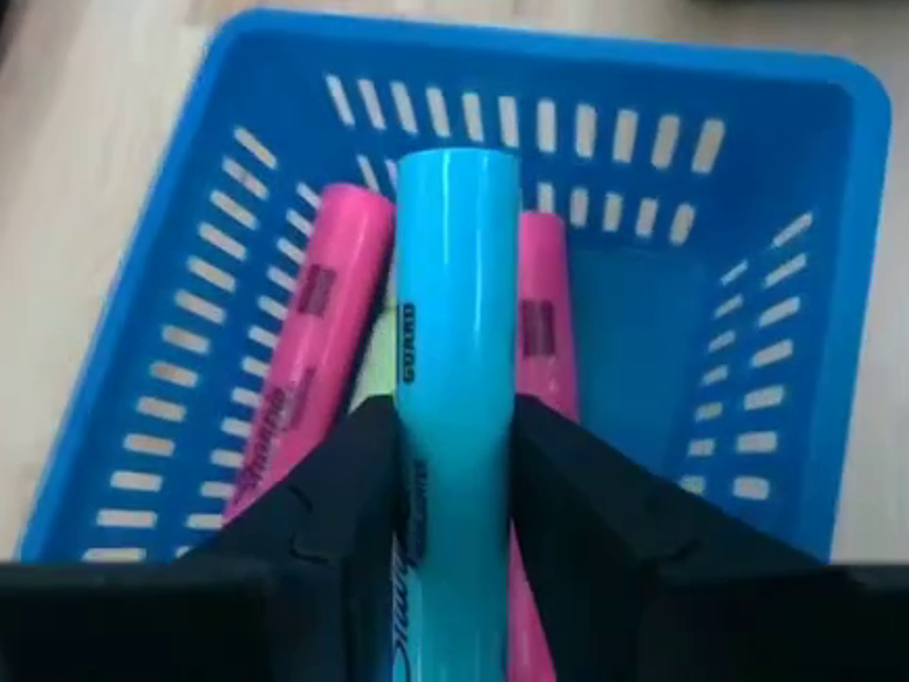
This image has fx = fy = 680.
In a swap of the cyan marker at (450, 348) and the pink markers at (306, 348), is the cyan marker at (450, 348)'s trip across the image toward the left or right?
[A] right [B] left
B
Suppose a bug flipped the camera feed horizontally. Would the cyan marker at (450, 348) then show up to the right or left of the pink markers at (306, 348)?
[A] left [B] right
A
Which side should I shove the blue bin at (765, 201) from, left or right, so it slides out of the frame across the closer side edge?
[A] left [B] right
A
